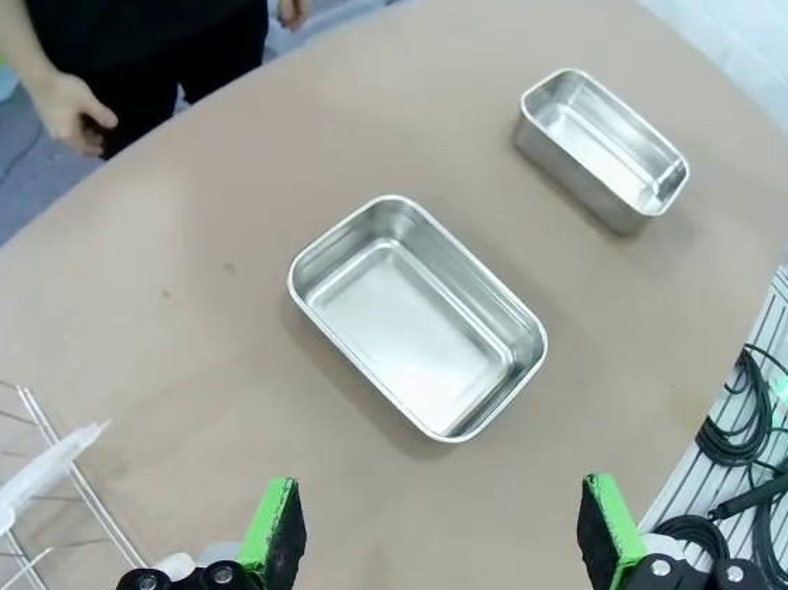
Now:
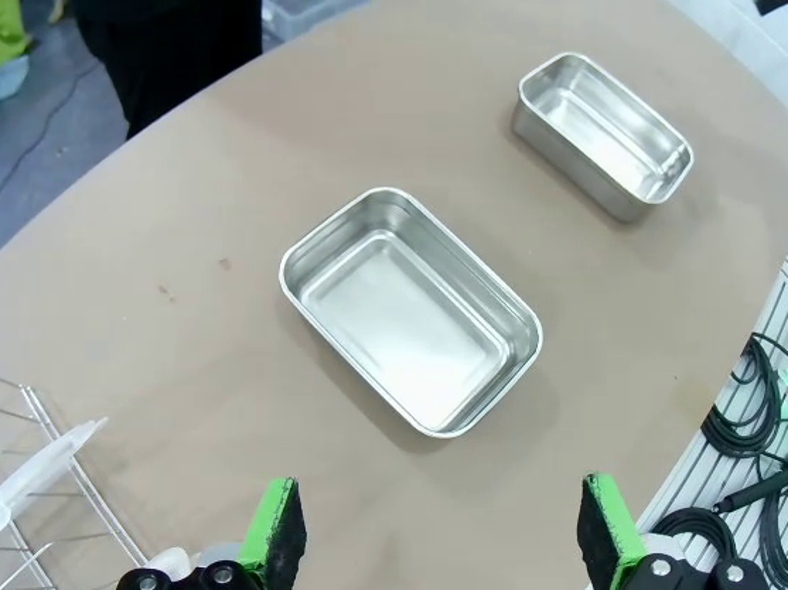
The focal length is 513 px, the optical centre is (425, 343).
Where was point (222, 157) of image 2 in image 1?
[227, 163]
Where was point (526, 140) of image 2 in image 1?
[527, 153]
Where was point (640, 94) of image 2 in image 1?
[635, 109]
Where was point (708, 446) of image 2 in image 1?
[701, 455]
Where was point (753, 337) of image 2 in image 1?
[745, 348]
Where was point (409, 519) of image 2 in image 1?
[414, 525]
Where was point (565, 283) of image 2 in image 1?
[565, 293]
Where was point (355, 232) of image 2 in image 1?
[361, 240]
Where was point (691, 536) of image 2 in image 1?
[686, 542]
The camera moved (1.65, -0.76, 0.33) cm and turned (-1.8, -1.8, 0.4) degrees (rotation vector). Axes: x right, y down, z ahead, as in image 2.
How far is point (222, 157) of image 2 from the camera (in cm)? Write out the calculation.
In image 1: (227, 163)
Lens distortion: too large to triangulate
Estimated depth ~ 43.4 cm
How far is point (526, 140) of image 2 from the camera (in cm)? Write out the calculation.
In image 1: (527, 153)
Lens distortion: too large to triangulate
Estimated depth ~ 49.0 cm
